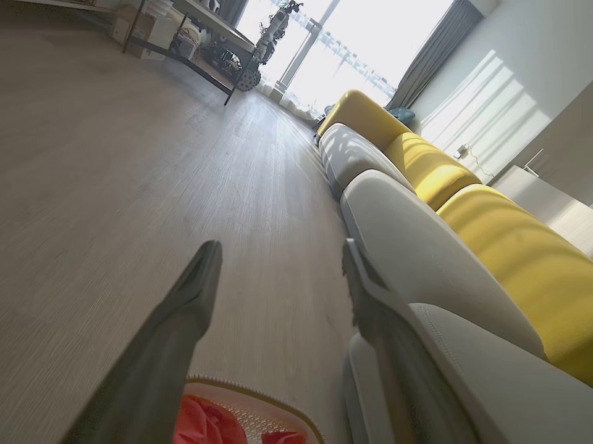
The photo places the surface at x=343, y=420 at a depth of 72 cm.
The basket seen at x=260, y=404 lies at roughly 48 cm from the camera.
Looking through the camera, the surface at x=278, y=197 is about 147 cm away.
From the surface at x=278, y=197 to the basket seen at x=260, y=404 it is 107 cm.
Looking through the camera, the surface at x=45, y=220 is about 63 cm away.
